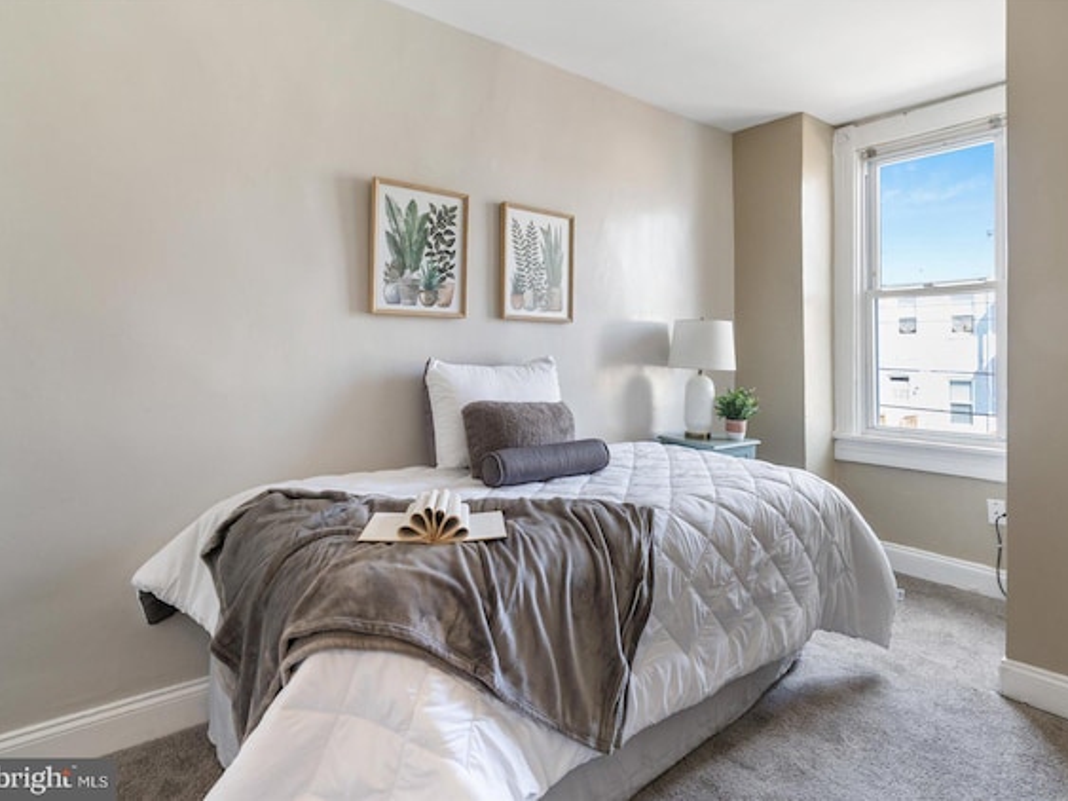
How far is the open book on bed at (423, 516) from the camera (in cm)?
139.0
